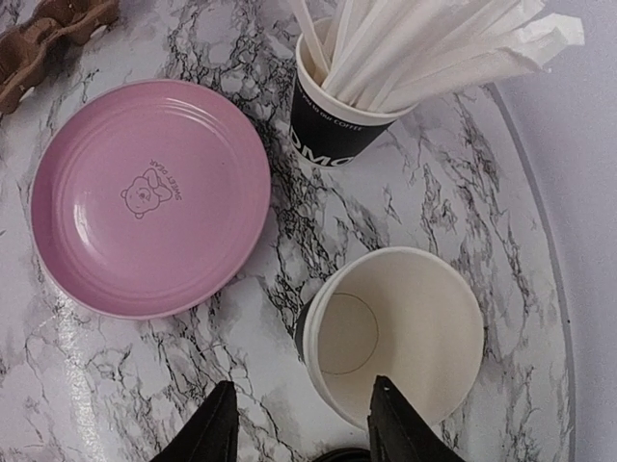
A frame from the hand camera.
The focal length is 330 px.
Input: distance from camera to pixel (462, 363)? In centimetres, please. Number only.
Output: 15.0
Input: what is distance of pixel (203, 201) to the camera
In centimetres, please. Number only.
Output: 25.5
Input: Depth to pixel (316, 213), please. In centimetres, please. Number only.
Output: 27.8
